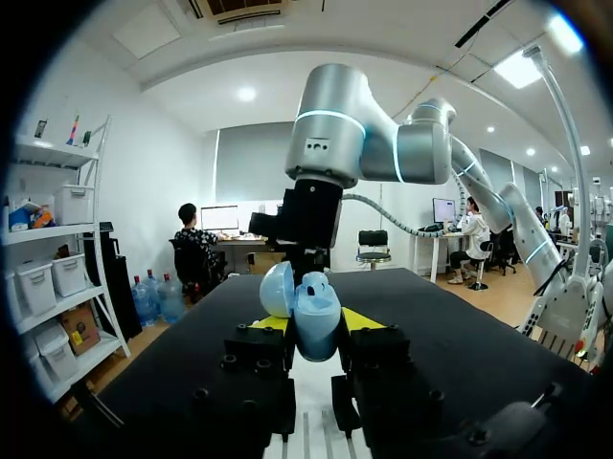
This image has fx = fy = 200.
Does pixel <261, 79> or the case seen at <316, 320> sit farther from the camera? Return JSON.

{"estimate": "pixel <261, 79>"}

Does pixel <146, 268> or pixel <455, 273> sit farther from the camera? Return JSON.

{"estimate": "pixel <455, 273>"}

Does pixel <448, 252> or pixel <261, 86> sit farther from the camera? Return JSON.

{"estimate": "pixel <448, 252>"}

